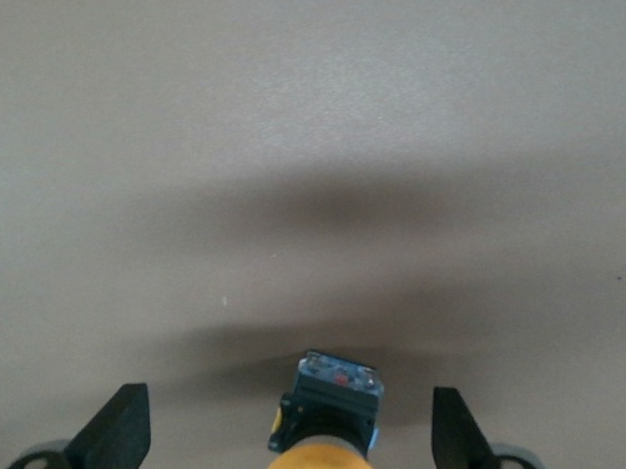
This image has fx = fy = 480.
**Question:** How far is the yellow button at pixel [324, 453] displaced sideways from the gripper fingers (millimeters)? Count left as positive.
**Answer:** -10

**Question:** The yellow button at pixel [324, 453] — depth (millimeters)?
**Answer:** 143

